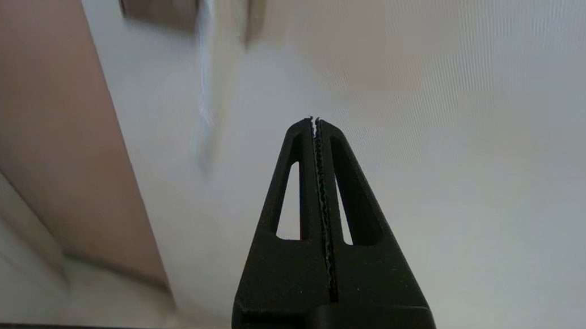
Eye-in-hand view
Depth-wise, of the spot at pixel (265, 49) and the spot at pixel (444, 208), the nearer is the spot at pixel (265, 49).
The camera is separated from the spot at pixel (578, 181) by 26.6 cm.
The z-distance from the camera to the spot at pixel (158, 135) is 31.8 cm.
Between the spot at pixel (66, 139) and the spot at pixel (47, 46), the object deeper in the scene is the spot at pixel (66, 139).
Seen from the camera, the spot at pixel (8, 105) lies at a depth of 43.8 cm.
